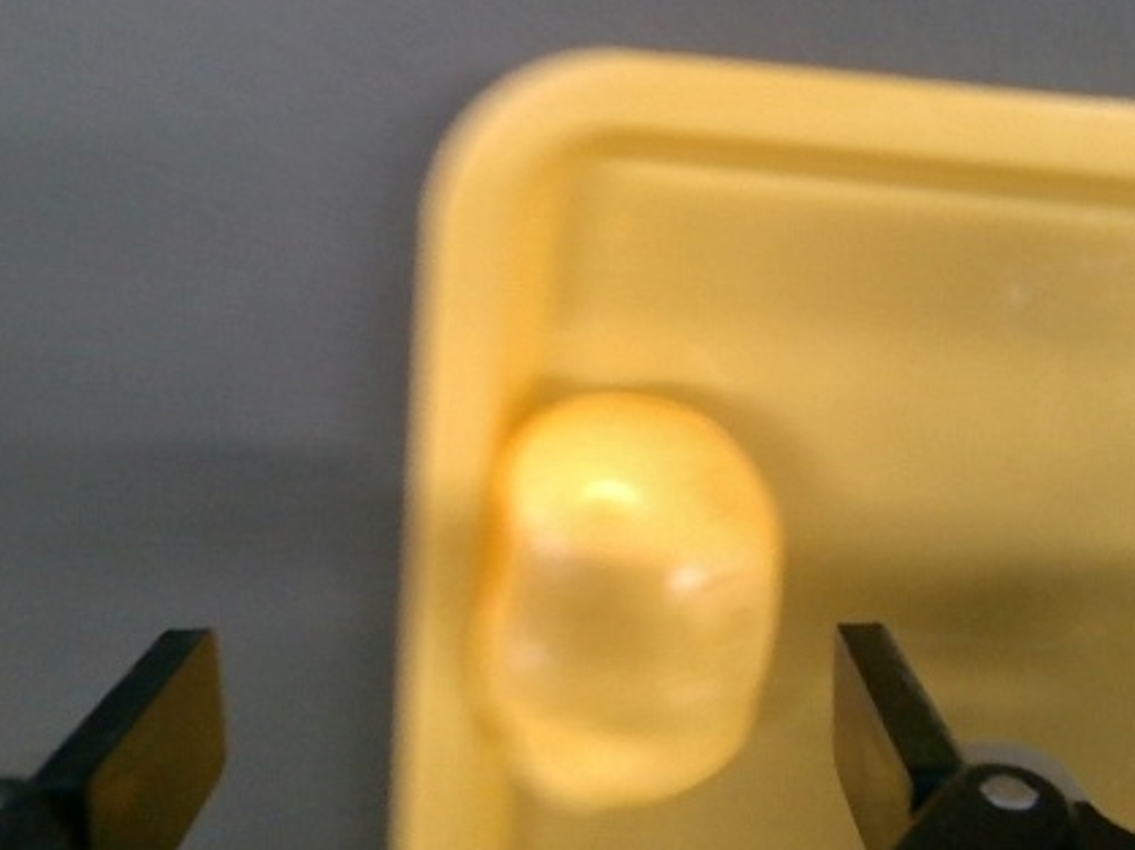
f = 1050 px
**I need the width of the potato. (in cm) Don't use digits.**
six centimetres

**Could you estimate how far the tray is from the camera in cm? Don't use digits.**
twenty-three centimetres

